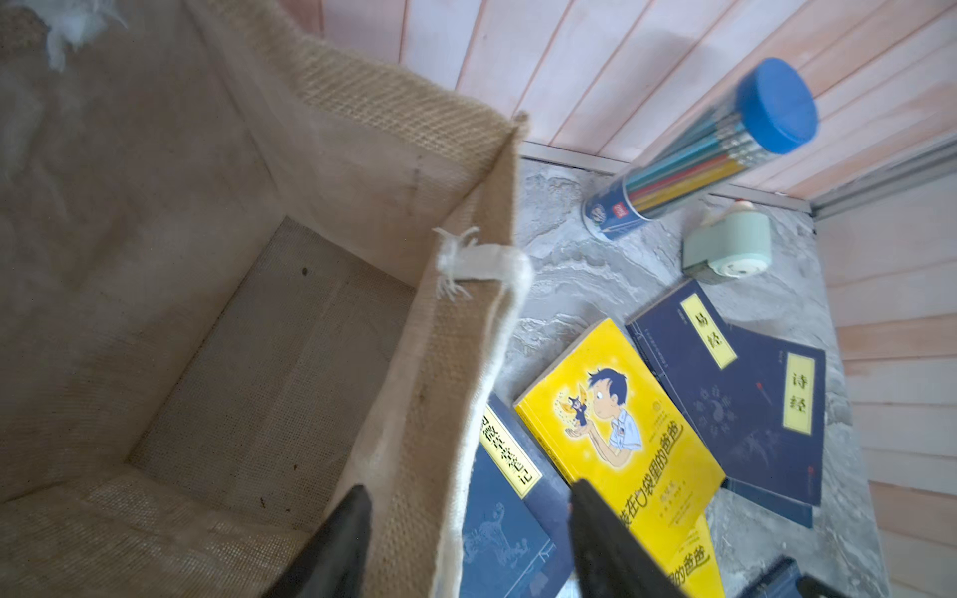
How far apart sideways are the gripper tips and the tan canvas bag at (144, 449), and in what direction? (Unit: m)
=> 0.239 left
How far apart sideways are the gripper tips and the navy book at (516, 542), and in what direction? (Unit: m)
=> 0.043 right
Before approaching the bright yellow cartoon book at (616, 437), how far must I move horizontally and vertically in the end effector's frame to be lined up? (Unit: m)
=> 0.155 right, 0.189 down
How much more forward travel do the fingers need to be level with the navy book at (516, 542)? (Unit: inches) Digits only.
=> 4.7
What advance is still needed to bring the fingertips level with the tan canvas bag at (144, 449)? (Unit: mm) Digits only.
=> 112
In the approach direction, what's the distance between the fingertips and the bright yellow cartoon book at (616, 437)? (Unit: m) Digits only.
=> 0.196
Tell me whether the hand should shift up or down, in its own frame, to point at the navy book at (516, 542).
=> down
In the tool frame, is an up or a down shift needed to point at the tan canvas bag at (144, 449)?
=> down
